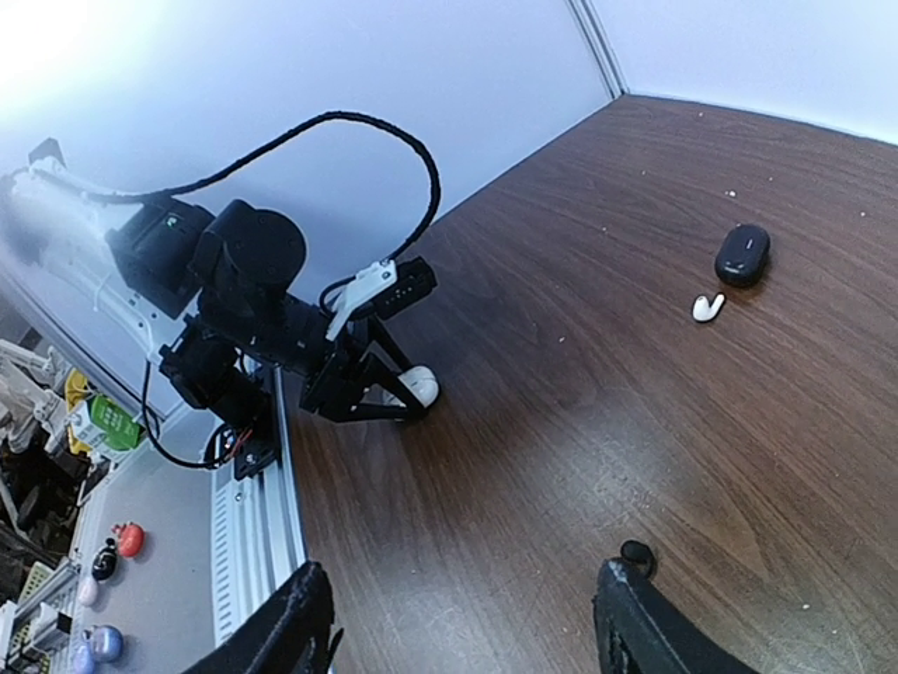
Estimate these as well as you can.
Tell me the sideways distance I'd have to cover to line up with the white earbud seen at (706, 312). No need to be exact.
right: 7 inches
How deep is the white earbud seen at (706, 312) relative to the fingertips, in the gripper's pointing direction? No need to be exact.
around 10 inches
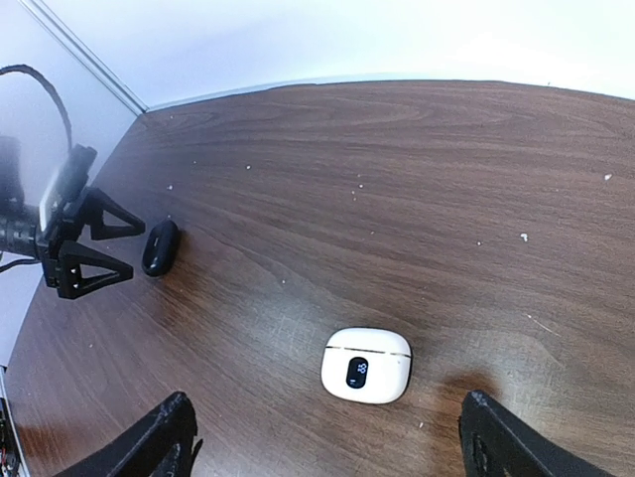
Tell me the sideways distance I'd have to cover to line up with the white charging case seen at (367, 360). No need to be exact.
right: 1 inch
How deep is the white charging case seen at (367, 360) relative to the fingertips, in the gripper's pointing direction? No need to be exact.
around 3 inches
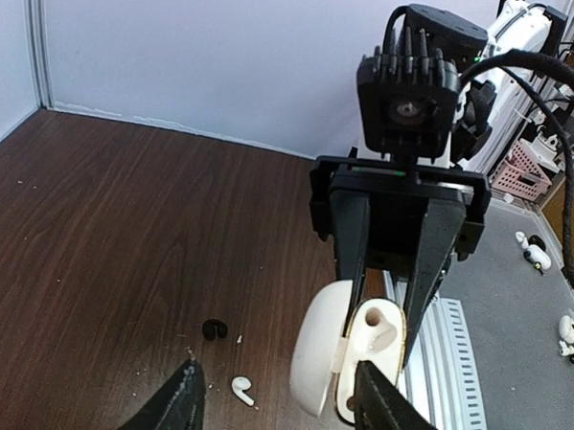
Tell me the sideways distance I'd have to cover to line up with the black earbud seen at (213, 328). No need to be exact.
left: 3 inches
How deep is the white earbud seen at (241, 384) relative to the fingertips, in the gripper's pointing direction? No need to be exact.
around 5 inches
